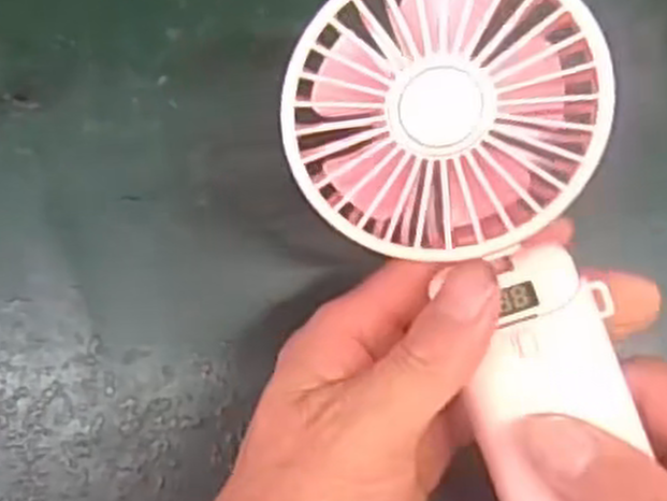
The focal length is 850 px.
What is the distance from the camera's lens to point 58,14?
1.132 ft

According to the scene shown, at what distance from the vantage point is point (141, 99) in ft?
1.141

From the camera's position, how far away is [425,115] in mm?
259

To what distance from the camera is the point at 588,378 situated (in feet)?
0.902

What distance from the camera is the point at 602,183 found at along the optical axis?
37.5cm

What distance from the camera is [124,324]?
1.092ft

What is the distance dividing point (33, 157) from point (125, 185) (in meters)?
0.040

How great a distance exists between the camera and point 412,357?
0.259m

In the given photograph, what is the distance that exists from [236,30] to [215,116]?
0.125ft

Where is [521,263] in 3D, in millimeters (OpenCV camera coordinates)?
(52, 4, 273)

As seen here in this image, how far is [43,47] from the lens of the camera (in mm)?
342

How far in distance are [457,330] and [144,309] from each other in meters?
0.133

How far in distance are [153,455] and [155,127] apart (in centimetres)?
13.5

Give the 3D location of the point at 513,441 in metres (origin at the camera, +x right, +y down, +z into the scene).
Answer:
(0.050, 0.057, 0.274)

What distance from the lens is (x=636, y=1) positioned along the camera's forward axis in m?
0.382

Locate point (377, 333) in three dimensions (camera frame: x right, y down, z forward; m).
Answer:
(0.012, 0.026, 0.279)

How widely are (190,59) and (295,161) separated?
0.112 meters
